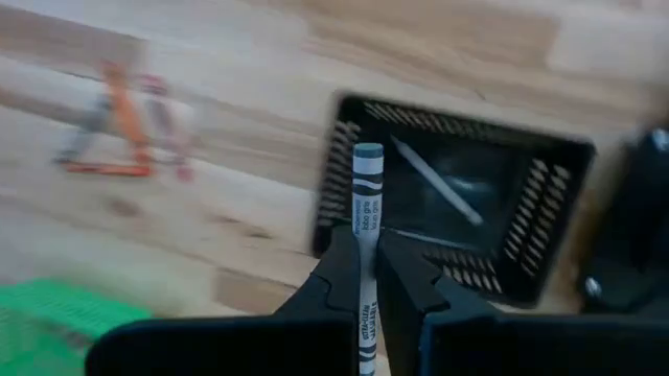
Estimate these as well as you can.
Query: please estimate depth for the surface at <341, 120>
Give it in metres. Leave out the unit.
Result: 0.228
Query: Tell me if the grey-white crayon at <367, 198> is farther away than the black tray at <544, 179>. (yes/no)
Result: no
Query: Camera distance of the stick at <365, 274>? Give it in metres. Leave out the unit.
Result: 0.074
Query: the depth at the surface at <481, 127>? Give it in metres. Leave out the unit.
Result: 0.228
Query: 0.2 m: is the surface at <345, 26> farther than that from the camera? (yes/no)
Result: yes
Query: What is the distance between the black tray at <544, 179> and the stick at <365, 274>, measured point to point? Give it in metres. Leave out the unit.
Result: 0.205
